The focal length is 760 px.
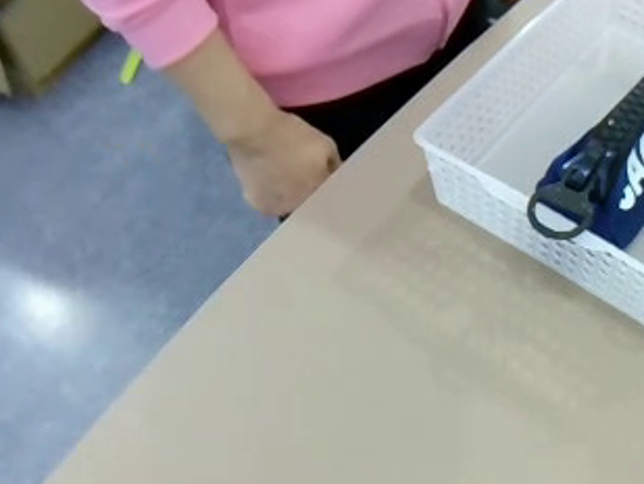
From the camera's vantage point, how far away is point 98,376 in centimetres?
159.6

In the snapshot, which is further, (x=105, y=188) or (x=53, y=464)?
(x=105, y=188)

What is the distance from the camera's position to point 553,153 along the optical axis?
57.7 cm

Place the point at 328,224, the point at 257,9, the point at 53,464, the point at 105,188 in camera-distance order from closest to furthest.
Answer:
1. the point at 328,224
2. the point at 257,9
3. the point at 53,464
4. the point at 105,188

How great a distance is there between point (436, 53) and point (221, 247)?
39.77 inches

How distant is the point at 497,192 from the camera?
0.482m

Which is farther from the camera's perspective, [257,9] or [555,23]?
[257,9]

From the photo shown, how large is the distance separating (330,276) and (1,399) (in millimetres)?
1335

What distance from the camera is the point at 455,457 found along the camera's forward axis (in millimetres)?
458

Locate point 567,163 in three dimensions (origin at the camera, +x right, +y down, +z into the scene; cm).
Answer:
(16.0, -5.5, 48.2)

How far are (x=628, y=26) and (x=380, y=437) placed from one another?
1.441ft

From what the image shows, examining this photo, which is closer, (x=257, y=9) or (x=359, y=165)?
(x=359, y=165)

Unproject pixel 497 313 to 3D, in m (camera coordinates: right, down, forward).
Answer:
(0.120, 0.049, 0.510)

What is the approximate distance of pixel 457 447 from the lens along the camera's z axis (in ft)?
1.514

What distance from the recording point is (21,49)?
204.5 cm

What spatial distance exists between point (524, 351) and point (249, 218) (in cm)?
132.3

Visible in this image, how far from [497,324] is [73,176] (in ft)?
5.477

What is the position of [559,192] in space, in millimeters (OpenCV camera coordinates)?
(150, -34, 468)

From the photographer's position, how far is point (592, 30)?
0.626 m

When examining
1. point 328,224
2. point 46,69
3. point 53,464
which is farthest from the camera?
point 46,69

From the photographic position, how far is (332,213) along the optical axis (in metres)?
0.581

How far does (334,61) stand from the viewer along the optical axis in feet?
2.390

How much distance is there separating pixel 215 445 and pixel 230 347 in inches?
2.86
